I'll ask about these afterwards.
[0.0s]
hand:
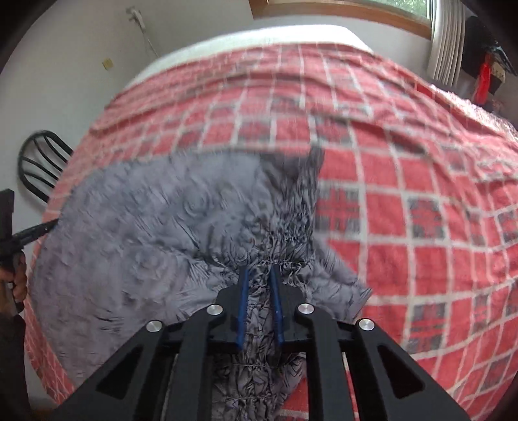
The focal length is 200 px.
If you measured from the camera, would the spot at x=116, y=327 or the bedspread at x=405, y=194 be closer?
the spot at x=116, y=327
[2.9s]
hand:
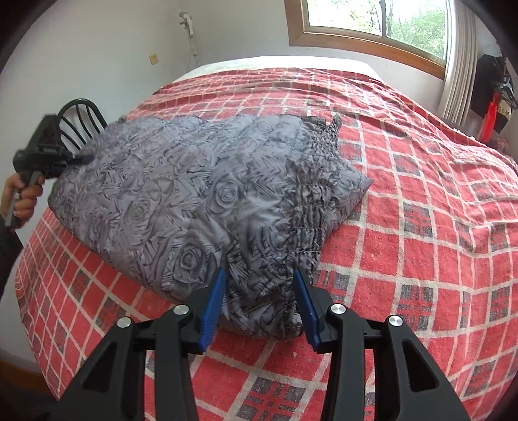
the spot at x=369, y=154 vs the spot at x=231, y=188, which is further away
the spot at x=369, y=154
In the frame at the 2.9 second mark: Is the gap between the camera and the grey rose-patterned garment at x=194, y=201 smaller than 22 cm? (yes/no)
yes
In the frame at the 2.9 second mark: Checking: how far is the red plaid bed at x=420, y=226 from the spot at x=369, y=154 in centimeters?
13.0 cm
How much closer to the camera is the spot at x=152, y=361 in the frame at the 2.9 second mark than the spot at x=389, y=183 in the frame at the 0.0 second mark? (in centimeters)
3.9 cm
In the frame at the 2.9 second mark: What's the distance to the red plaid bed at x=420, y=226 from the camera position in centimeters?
17.0 cm
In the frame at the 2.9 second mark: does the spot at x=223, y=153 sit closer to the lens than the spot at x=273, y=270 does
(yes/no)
no
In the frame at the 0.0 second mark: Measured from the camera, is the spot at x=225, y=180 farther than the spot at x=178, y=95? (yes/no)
no
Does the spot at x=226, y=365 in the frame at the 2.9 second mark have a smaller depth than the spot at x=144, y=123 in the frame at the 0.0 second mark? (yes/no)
yes
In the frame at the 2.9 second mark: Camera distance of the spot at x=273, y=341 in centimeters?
13.9 cm
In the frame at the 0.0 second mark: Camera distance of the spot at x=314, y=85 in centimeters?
25.1 cm
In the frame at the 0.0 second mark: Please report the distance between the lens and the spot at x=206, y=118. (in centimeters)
26.5 cm
